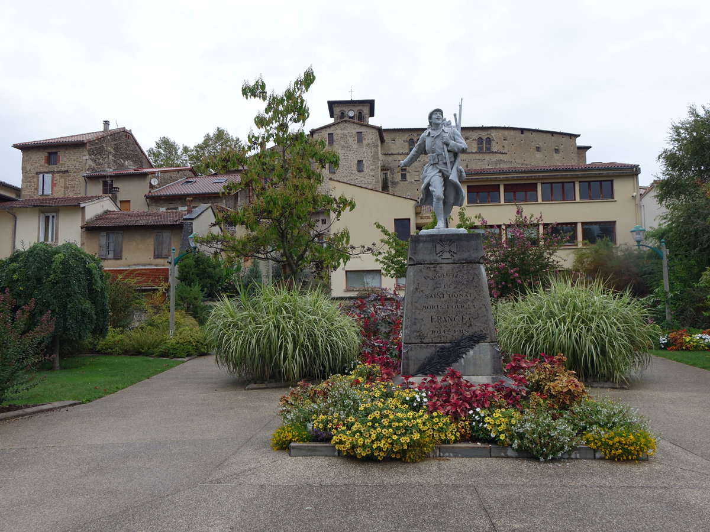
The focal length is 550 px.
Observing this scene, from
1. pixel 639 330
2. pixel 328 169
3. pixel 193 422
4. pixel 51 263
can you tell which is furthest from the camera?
pixel 328 169

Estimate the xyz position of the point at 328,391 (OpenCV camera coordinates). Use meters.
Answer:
(-0.29, 1.40, 6.14)

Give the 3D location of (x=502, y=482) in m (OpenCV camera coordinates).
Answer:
(1.19, 1.75, 4.46)

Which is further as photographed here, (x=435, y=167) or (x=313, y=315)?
(x=313, y=315)

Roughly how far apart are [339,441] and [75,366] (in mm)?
11687

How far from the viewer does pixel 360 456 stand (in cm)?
499

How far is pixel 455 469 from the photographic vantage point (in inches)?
189

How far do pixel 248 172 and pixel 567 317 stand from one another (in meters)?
7.46

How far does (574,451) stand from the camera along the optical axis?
503 cm

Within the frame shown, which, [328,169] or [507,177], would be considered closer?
[507,177]

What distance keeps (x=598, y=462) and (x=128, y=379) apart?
962 cm

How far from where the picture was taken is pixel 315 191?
12.6 m

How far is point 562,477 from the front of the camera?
15.0 feet

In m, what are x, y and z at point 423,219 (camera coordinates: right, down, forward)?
(4.72, -3.18, 37.72)

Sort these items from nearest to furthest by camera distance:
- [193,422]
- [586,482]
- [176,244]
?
1. [586,482]
2. [193,422]
3. [176,244]

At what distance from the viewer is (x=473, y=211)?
34.1m

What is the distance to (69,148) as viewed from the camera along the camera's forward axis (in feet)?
139

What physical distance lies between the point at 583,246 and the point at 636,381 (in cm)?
2365

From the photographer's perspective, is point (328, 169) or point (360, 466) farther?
point (328, 169)

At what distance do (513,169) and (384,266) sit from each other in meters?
13.1

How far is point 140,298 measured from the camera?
21.0 m

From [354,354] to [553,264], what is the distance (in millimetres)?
11618

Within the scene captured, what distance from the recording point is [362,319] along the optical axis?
37.0ft
